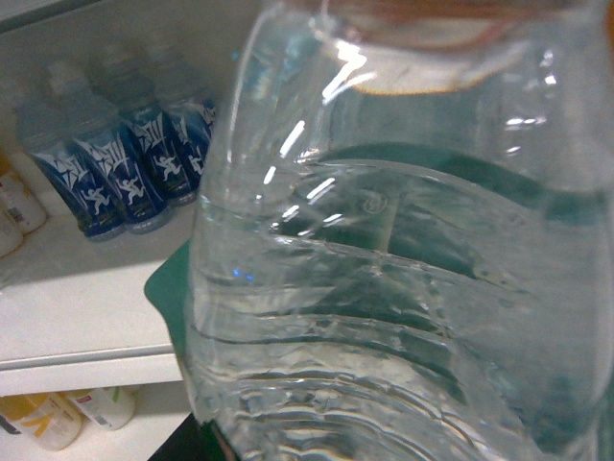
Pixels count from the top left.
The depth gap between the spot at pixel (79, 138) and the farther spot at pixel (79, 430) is 20 cm.
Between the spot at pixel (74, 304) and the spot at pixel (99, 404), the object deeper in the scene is the spot at pixel (99, 404).
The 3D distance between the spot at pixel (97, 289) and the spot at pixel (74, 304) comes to 3 cm.
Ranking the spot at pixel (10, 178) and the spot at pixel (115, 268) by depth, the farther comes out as the spot at pixel (10, 178).
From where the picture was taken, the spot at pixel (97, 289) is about 46 cm away.
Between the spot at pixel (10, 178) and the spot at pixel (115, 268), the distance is 32 cm.
